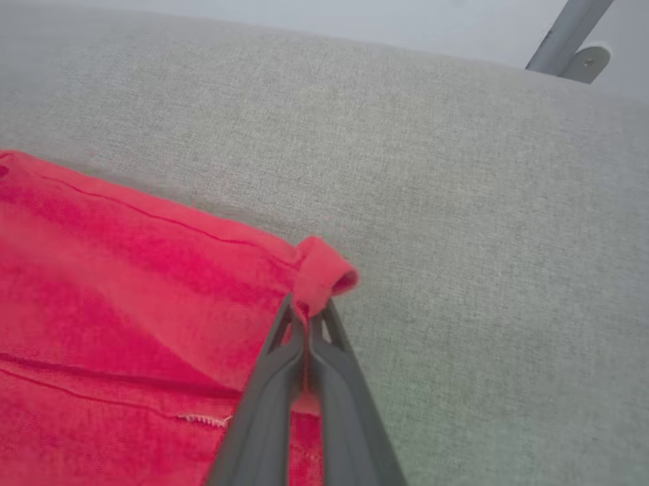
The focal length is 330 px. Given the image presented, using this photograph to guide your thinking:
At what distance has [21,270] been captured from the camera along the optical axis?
0.170 m

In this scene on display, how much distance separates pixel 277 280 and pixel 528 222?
0.162m

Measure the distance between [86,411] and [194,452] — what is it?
2.22 inches

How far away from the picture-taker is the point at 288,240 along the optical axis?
19.7 centimetres

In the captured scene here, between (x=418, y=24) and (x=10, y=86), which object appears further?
(x=418, y=24)

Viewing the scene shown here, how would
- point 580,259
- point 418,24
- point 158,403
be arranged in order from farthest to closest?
point 418,24, point 580,259, point 158,403

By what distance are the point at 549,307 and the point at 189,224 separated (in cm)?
20.8

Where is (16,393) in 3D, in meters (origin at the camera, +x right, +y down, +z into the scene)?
(-0.151, 0.074, 0.147)

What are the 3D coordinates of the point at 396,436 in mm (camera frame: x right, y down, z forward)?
(35, 96, 166)

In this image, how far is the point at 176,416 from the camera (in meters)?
0.150

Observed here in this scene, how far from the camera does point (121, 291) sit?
17.0 centimetres

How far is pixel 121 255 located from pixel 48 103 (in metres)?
0.161

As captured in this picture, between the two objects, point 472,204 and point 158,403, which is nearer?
point 158,403

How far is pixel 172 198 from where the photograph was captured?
204 mm

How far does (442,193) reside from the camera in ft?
0.719

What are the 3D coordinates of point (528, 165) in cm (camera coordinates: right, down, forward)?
(13.8, -5.3, 23.4)

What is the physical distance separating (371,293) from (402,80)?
0.172m

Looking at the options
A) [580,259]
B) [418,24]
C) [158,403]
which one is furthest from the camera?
[418,24]

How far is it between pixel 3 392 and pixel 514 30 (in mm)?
563

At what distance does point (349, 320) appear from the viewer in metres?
0.184

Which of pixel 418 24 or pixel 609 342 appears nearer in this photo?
pixel 609 342

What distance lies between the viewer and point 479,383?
0.582 ft

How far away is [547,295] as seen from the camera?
198 mm
